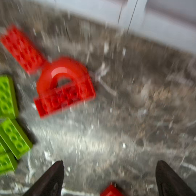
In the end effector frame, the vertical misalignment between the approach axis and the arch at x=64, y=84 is 0.4 inches up.
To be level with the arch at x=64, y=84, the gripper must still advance 5.4 inches.
